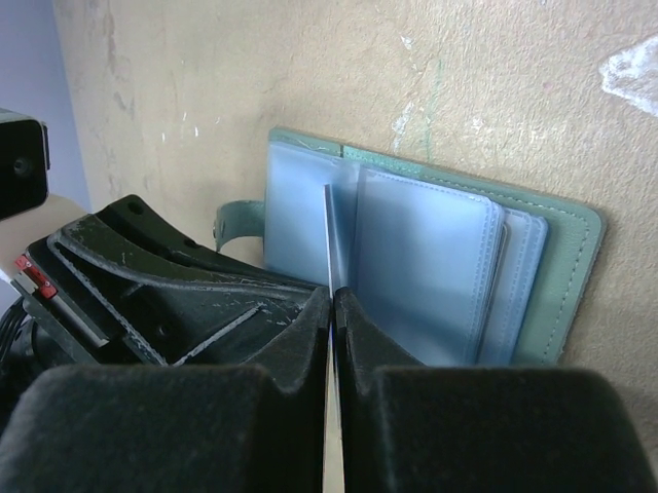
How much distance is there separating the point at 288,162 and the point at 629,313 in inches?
5.53

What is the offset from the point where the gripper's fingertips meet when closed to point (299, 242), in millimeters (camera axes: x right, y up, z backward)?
(-16, 20, -48)

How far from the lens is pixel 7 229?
17.6 cm

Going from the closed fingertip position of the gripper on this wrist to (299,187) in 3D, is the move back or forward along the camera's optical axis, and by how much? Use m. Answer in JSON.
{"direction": "forward", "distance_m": 0.035}

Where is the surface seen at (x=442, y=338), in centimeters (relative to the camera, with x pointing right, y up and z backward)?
(3.6, -2.9, -13.5)

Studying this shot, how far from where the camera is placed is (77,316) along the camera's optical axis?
0.166m

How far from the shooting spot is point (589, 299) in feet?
0.359

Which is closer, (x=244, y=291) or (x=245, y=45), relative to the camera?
(x=244, y=291)

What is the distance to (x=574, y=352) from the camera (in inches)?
4.55

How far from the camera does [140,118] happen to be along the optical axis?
1.234 ft

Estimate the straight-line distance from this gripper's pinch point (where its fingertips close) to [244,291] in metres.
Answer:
0.047

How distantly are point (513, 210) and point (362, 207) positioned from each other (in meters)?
0.061

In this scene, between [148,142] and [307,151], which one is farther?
[148,142]

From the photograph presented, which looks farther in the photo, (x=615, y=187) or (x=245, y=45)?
(x=245, y=45)

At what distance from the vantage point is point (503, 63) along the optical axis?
11.4cm

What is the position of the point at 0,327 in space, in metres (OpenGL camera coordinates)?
(-0.174, -0.039, -0.206)

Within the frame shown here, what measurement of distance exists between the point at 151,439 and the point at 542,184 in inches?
4.51

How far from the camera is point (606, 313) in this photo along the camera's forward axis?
10.7 centimetres

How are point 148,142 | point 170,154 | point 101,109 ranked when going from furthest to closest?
point 101,109 → point 148,142 → point 170,154

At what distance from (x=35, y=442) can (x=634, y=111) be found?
0.122 m

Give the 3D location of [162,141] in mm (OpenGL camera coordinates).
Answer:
(-147, 94, -342)

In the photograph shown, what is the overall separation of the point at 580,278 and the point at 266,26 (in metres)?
0.179

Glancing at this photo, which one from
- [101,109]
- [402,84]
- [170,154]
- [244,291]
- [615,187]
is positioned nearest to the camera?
[615,187]

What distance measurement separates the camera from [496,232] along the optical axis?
11.2cm

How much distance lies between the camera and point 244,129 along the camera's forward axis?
23.3 cm

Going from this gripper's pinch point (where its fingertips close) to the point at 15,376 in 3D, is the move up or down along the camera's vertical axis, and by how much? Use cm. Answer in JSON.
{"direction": "down", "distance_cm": 4.7}

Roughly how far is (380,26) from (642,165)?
97mm
